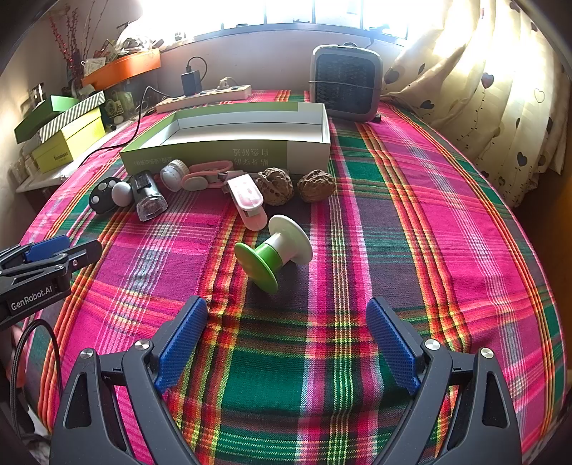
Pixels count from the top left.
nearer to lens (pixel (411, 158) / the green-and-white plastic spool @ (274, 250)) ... The green-and-white plastic spool @ (274, 250)
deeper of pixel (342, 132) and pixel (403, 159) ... Pixel (342, 132)
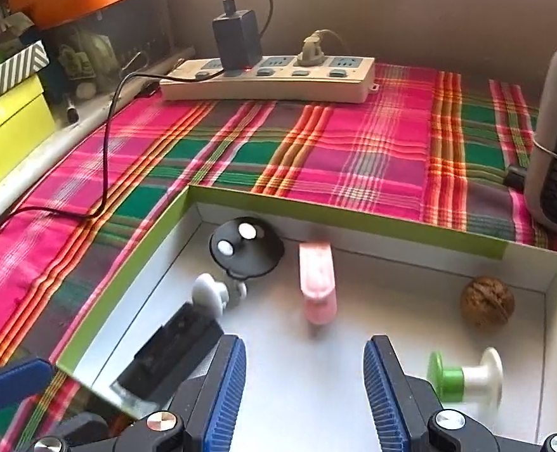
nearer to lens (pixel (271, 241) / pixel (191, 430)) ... Pixel (191, 430)
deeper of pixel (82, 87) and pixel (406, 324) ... Pixel (82, 87)
